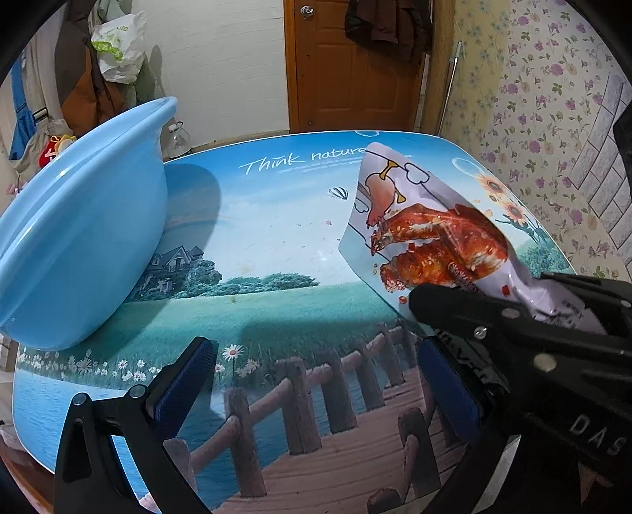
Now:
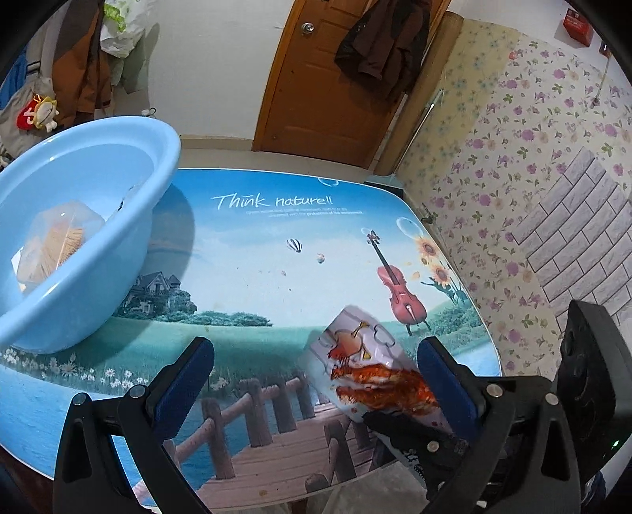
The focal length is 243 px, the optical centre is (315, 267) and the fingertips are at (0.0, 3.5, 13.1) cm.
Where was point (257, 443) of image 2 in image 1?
[299, 449]
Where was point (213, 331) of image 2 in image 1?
[240, 301]
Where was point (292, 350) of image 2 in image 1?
[346, 314]
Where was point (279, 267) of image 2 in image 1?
[322, 218]
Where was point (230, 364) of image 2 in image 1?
[263, 339]
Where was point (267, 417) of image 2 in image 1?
[314, 411]
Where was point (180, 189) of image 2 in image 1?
[203, 166]
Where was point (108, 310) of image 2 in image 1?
[119, 295]
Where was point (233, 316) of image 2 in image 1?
[267, 279]
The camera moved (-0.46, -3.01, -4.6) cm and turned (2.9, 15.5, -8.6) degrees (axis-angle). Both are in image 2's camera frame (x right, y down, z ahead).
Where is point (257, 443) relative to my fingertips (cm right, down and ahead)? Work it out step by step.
In image 1: (299, 449)
Lens distortion: too large to triangulate
Depth by eye ≈ 12.0 cm
Right of the camera ≈ -3.6 cm
Down from the camera ≈ 11.0 cm
From the fingertips = (right, down, depth) − fingertips = (-3.6, 11.0, 12.0) − (0.0, 3.5, 13.1) = (-3.6, 7.5, -1.1) cm
If I closed now, would that point be between the fingertips? no
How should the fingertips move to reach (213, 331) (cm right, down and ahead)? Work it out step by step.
In image 1: (240, 301)
Lens distortion: too large to triangulate
Depth by eye ≈ 16.1 cm
Right of the camera ≈ -7.4 cm
Down from the camera ≈ 4.7 cm
From the fingertips = (right, down, depth) − fingertips = (-7.4, 4.7, 16.1) − (0.0, 3.5, 13.1) = (-7.4, 1.2, 3.0) cm
If I closed now, would that point be between the fingertips? no
